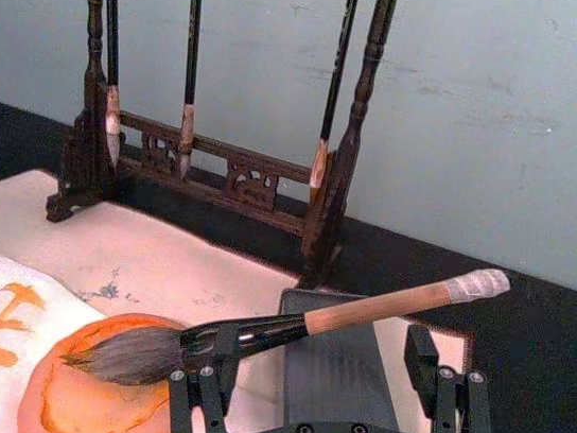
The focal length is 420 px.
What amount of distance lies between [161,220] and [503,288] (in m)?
0.32

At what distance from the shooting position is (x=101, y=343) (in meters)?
0.25

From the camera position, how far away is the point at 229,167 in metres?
0.36

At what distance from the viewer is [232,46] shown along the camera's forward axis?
1.621 ft

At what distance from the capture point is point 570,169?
396 mm

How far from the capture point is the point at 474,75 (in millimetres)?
400

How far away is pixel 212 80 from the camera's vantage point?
0.52 m

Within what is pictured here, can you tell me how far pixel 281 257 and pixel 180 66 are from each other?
0.29 meters

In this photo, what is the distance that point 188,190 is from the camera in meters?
0.38

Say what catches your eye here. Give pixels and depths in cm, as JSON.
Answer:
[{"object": "dark grey block", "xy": [328, 364], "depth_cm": 23.6}]

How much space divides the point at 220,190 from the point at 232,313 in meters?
0.11

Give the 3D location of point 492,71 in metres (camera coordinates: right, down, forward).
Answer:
(0.198, -0.141, 0.392)

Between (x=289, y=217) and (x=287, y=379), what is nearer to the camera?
(x=287, y=379)

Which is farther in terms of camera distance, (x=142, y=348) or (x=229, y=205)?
(x=229, y=205)

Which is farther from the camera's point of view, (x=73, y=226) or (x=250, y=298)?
(x=73, y=226)

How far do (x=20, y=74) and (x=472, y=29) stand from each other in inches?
25.71

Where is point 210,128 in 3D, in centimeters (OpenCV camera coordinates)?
(-10.2, -11.5, 55.0)

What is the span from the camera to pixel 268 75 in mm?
489
